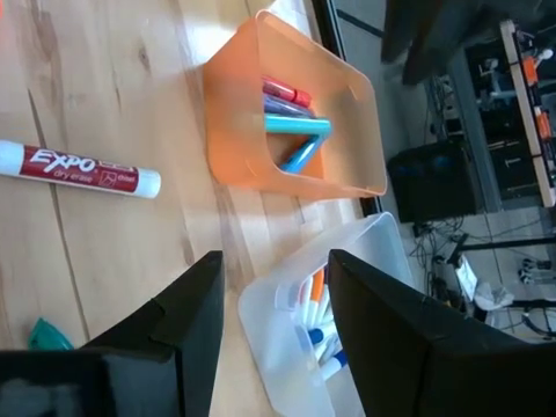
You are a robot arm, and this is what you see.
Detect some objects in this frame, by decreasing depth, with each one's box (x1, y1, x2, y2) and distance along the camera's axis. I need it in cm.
- orange plastic bin: [203, 12, 387, 199]; 41.7 cm
- blue marker: [280, 136, 327, 174]; 36.1 cm
- orange marker: [305, 269, 324, 328]; 35.9 cm
- red dry erase marker: [262, 76, 312, 108]; 34.7 cm
- purple marker: [263, 93, 314, 118]; 34.4 cm
- blue marker: [321, 351, 348, 381]; 34.3 cm
- blue marker: [265, 115, 332, 137]; 33.6 cm
- blue marker: [308, 322, 337, 344]; 32.7 cm
- clear plastic bin: [239, 213, 414, 417]; 27.7 cm
- green plastic object: [28, 317, 74, 351]; 18.9 cm

